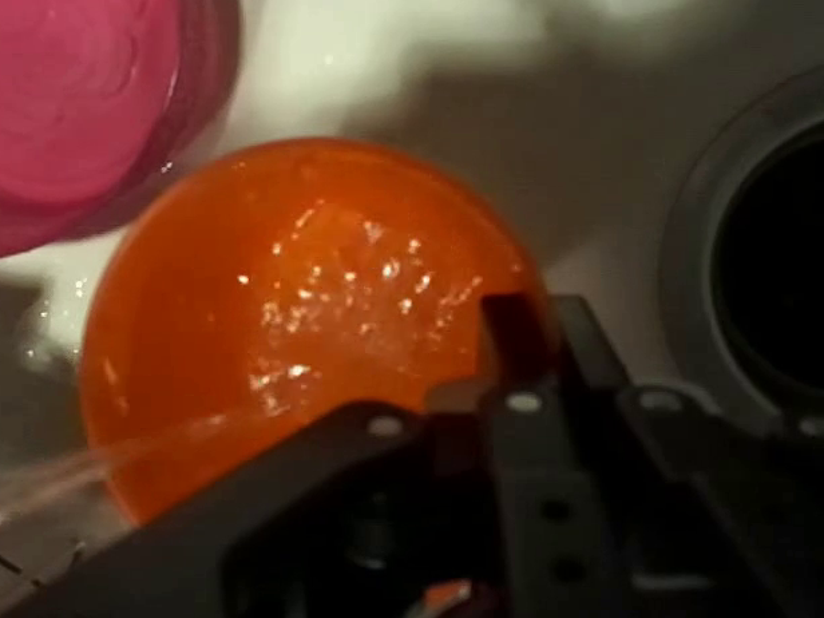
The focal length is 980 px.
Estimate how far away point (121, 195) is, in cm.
28.0
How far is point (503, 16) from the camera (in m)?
0.265
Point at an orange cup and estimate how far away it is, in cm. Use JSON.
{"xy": [298, 278], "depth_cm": 20.2}
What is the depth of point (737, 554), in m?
0.092
